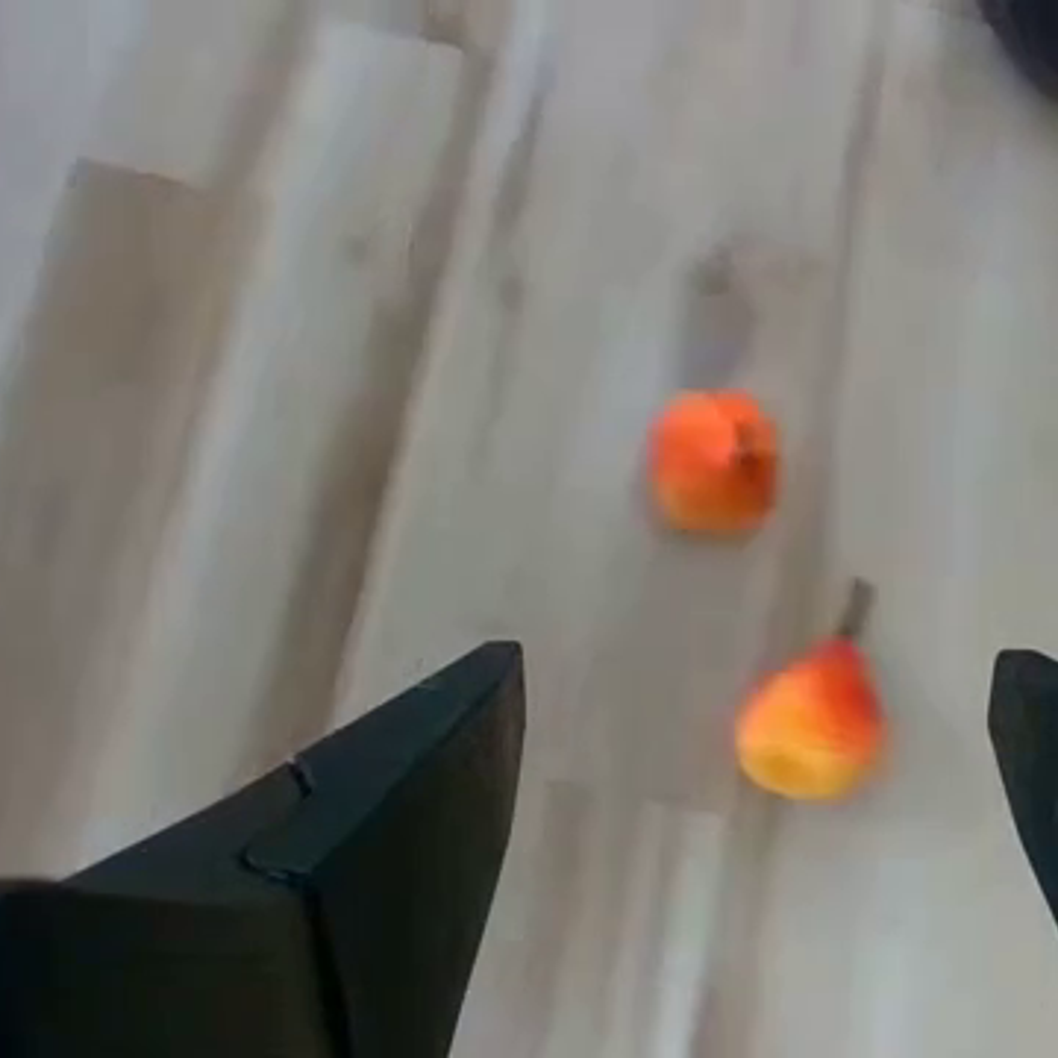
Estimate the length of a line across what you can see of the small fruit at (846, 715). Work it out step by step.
Physical span ≈ 2.4 cm
Opposite edges: (790, 665), (880, 745)
Span in pixels = √((880 - 790)² + (745 - 665)²) = 120 px
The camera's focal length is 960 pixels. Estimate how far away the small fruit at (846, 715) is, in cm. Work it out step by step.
Distance = focal length × physical span / span in pixels = 960 × 2.4 / 120 = 19.2 cm
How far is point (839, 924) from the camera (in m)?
0.207
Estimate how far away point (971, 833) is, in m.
0.213
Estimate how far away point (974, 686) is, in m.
0.219
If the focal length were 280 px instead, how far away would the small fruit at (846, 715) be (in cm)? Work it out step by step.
Distance = focal length × physical span / span in pixels = 280 × 2.4 / 120 = 5.6 cm
